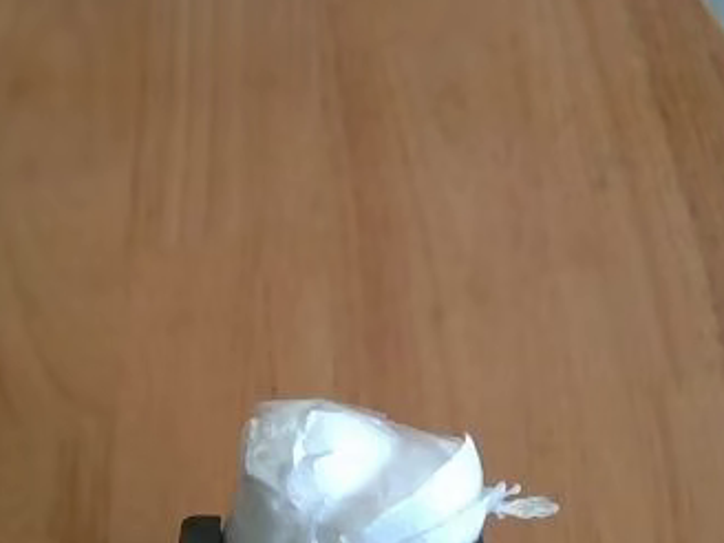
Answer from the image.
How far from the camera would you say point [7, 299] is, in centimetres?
roughly 31.9 centimetres

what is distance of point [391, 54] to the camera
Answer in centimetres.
roughly 35.2 centimetres

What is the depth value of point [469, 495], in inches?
roughly 5.8 inches

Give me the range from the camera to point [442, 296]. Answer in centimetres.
roughly 30.0 centimetres

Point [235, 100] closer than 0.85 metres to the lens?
yes

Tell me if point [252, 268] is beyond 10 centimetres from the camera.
yes

